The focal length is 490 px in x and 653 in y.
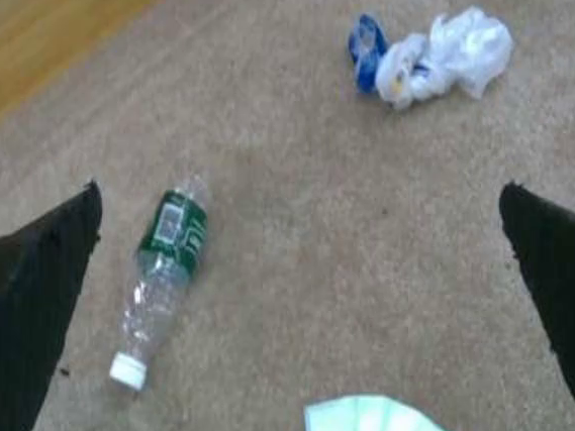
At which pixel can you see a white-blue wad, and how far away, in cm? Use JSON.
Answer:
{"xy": [435, 56], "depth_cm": 49.2}

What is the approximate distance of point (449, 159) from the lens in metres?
0.477

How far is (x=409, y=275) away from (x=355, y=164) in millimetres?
113

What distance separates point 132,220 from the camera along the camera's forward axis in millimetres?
544

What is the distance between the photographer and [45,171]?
62.4cm

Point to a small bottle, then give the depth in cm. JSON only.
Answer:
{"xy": [163, 277], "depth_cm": 44.3}

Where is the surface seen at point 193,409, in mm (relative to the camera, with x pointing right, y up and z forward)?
(-80, -124, 420)

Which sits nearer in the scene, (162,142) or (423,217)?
(423,217)

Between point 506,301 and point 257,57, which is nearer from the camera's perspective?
point 506,301

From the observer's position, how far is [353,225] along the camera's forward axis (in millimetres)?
470

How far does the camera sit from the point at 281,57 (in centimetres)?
61.4

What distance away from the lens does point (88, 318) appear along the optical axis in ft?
1.618

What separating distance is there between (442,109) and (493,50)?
62 mm

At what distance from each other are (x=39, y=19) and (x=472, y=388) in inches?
25.89

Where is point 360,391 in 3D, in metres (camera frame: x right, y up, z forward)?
(0.058, -0.104, 0.393)

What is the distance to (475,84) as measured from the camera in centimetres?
49.3

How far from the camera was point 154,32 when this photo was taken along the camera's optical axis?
71.3cm

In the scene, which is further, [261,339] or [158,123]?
[158,123]

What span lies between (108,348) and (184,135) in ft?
0.700
